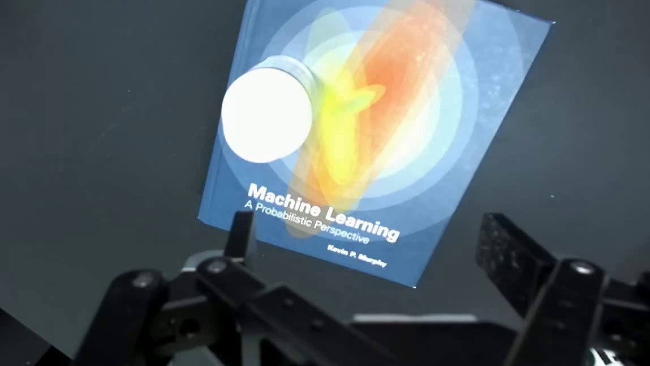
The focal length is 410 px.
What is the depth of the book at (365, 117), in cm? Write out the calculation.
True size ≈ 21.2 cm
Edge pixels: (229, 75), (484, 154)
Size in the image = sqrt((484 - 229)^2 + (154 - 75)^2) = 267 px
Distance from the camera = focal length * true size / size in the image = 410 * 21.2 / 267 = 32.6 cm
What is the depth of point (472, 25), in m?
0.294
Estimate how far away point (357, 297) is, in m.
0.431
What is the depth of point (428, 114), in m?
0.323
